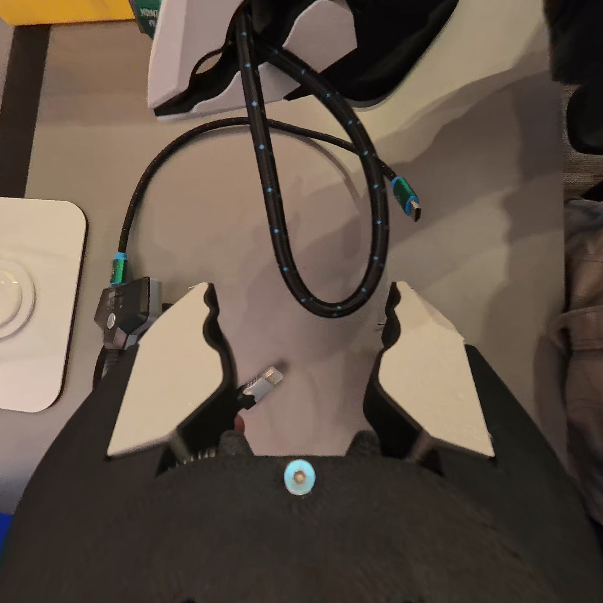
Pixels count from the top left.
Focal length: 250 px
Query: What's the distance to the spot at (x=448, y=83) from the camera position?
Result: Approximately 263 millimeters.
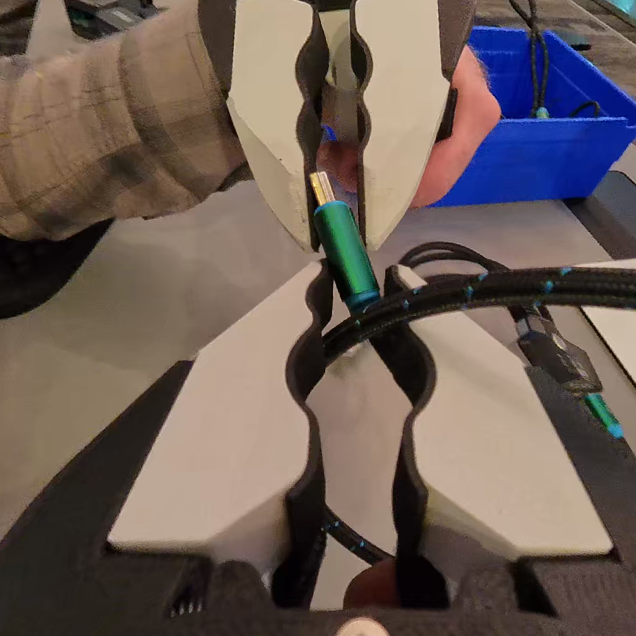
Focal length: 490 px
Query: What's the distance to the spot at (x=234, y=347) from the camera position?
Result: Approximately 100 millimeters.
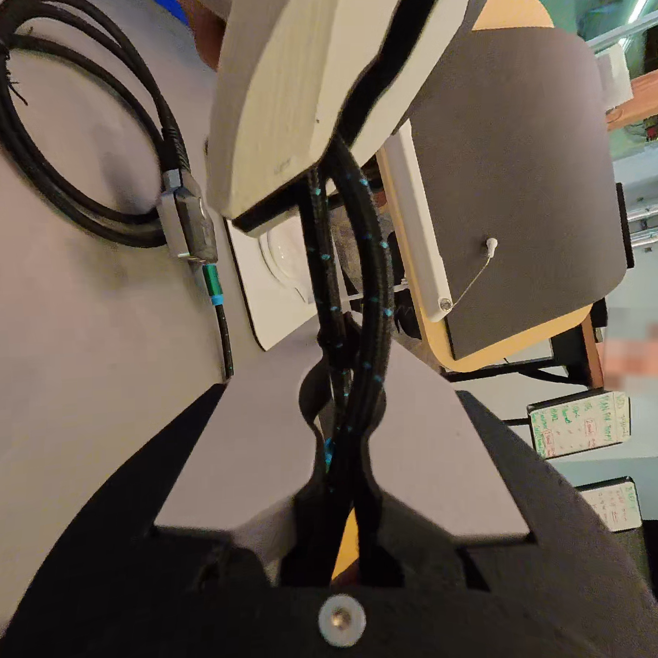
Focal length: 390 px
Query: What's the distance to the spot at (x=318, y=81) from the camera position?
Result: Approximately 71 millimeters.
